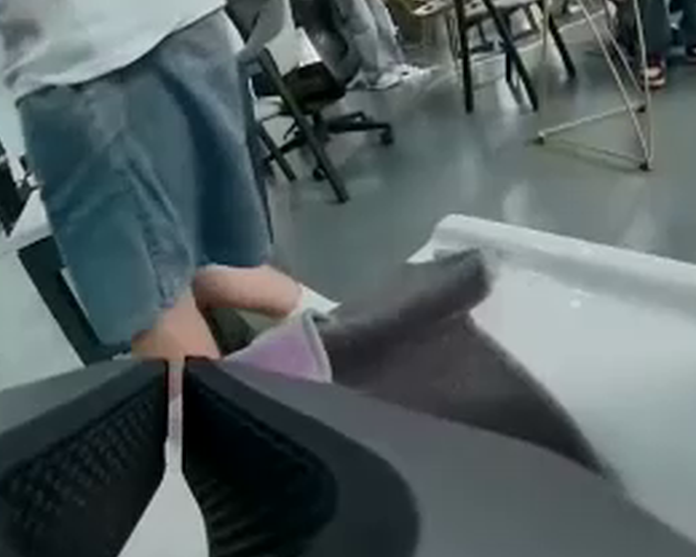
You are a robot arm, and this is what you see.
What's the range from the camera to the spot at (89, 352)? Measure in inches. About 33.3 inches.
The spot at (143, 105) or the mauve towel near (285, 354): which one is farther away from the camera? The spot at (143, 105) sits farther back.
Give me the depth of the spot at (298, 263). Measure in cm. Roughly 125.5 centimeters.
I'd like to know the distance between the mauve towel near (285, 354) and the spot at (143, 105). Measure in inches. About 13.8 inches.
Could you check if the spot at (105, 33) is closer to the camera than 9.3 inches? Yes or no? no
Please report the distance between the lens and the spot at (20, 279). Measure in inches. It's roughly 98.1 inches from the lens.
